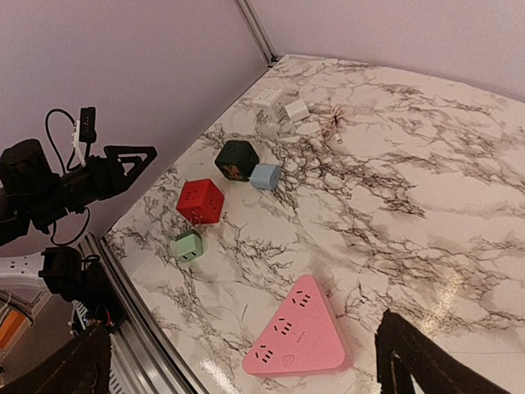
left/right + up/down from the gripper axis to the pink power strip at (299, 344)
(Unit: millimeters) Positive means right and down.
(+73, +214)

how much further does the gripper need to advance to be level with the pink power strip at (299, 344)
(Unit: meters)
0.147

